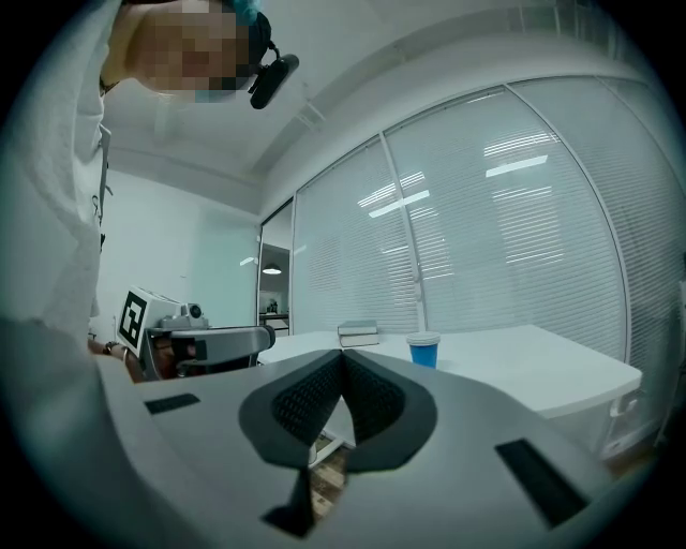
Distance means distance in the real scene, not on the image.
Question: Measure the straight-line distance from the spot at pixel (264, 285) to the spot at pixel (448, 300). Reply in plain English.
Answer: Measured point to point, the spot at pixel (264, 285) and the spot at pixel (448, 300) are 2364 mm apart.

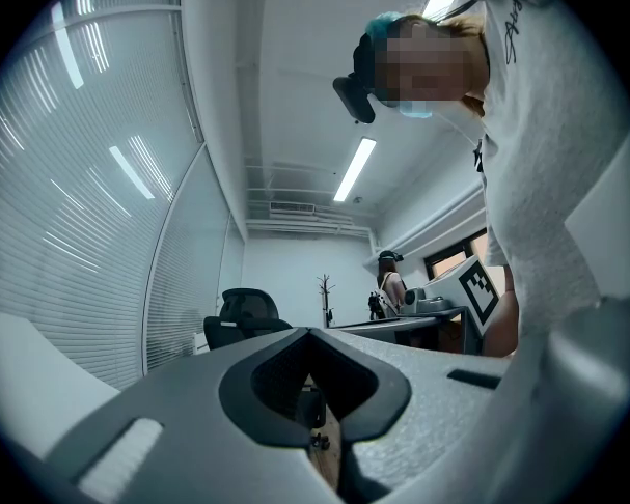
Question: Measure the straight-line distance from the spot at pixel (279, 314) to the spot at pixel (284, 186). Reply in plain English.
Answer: Measured point to point, the spot at pixel (279, 314) and the spot at pixel (284, 186) are 2617 mm apart.

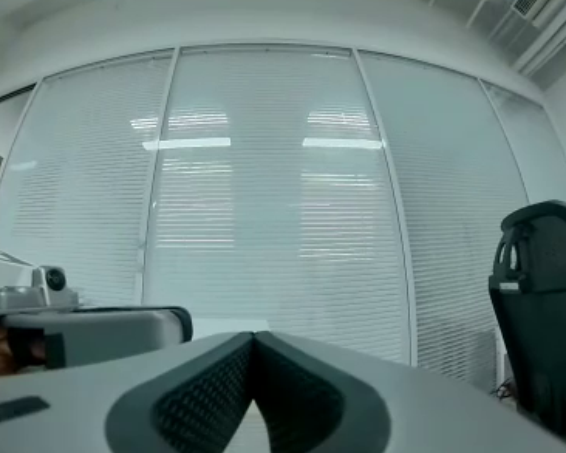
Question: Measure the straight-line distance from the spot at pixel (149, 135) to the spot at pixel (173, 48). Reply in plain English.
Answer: Measured point to point, the spot at pixel (149, 135) and the spot at pixel (173, 48) are 659 mm apart.

